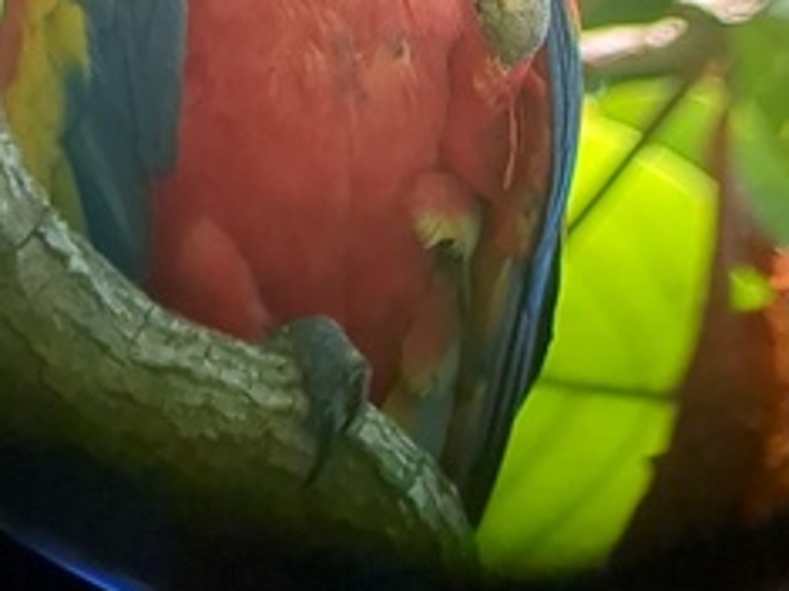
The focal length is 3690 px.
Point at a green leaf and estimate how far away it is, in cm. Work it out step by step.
Pixel: (606, 347)
Edges: (545, 569), (656, 88)
Span in pixels = √((656 - 545)² + (569 - 88)²) = 494 px
True span ≈ 20.2 cm
Distance = focal length × true span / span in pixels = 3690 × 20.2 / 494 = 150.9 cm
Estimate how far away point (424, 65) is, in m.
1.493
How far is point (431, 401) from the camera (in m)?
1.513
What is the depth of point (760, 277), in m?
1.516
